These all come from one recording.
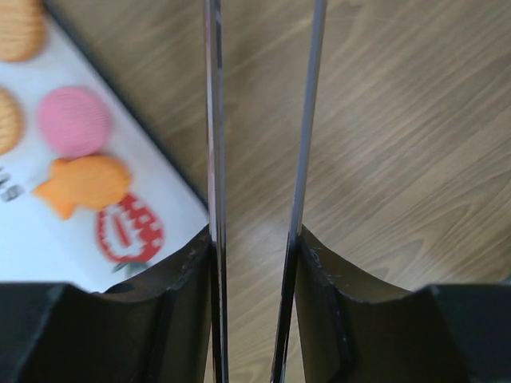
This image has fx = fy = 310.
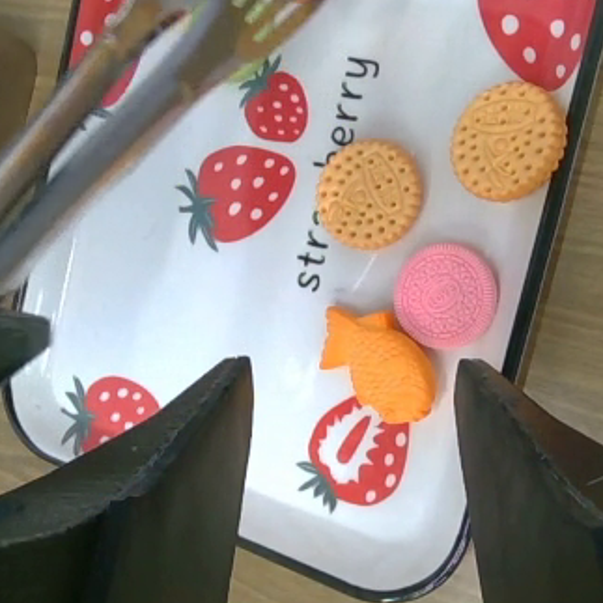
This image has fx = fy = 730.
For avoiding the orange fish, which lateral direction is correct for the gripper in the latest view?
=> left
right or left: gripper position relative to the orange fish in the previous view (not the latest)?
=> right
